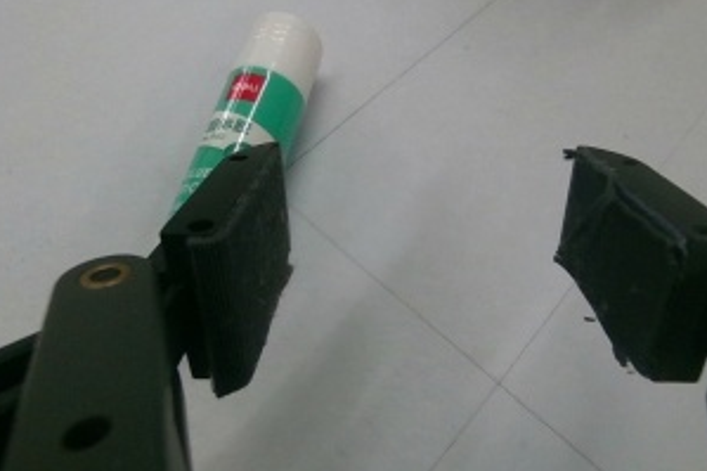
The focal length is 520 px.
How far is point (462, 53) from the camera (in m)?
0.196
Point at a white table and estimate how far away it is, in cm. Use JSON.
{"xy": [554, 55], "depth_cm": 19.7}
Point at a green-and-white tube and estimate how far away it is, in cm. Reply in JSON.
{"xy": [247, 114], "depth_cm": 14.6}
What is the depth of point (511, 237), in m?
0.160
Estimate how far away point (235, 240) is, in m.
0.082
